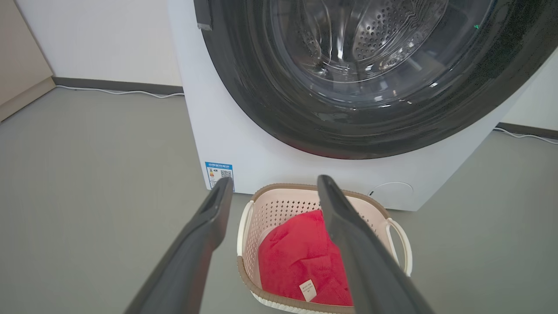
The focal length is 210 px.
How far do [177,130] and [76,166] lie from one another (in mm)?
338

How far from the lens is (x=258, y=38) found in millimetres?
318

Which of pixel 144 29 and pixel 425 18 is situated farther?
pixel 144 29

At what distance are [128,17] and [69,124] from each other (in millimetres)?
496

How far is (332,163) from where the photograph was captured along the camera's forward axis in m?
0.50

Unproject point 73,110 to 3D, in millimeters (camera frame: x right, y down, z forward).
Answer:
(-902, -182, 906)

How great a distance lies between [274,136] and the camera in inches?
16.41

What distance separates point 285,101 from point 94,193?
63.8 cm

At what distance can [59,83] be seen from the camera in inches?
40.84

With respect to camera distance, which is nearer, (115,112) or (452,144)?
(452,144)

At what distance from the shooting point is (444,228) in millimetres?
590

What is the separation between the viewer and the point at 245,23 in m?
0.30

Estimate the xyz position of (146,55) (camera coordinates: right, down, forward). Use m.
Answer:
(-0.595, -0.436, 0.945)

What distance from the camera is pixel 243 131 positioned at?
1.477 feet

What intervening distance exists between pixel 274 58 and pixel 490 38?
0.31 metres

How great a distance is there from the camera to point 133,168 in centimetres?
68.8

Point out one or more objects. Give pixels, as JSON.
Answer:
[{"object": "white cable", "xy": [131, 92]}]

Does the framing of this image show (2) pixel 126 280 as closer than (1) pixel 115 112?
Yes
